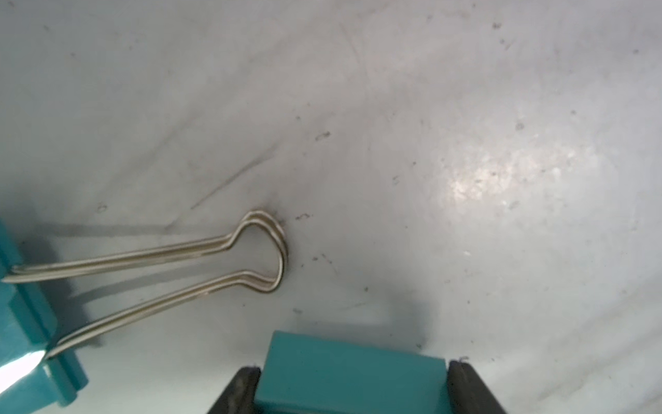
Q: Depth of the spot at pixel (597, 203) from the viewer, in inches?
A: 3 in
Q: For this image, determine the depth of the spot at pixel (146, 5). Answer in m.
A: 0.07 m
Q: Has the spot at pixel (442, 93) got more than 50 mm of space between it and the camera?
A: yes
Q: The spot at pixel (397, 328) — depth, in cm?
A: 10 cm
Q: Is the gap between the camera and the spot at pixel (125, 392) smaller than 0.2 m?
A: yes
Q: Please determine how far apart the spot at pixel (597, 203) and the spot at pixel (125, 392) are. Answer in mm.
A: 148 mm
